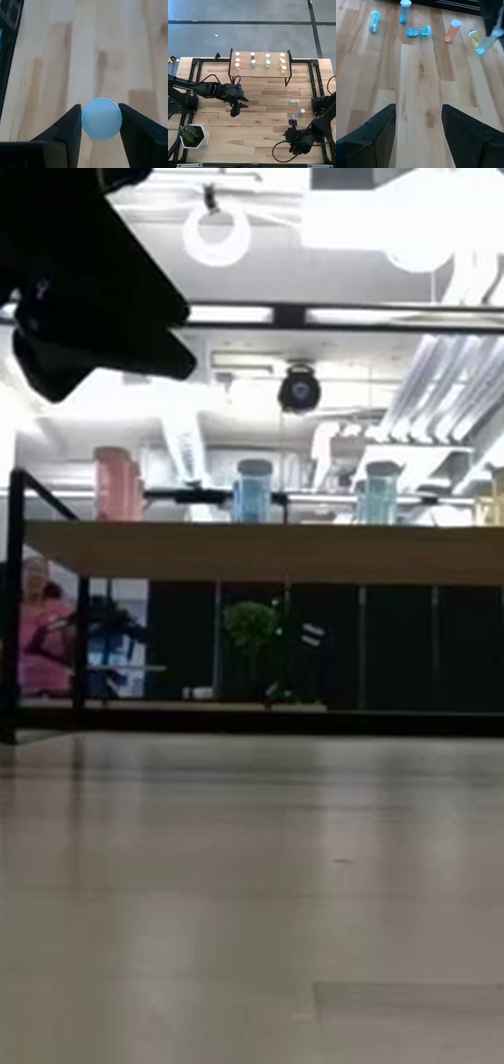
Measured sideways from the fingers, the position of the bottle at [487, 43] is 15.4 centimetres to the right.
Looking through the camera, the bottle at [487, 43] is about 31.0 centimetres away.
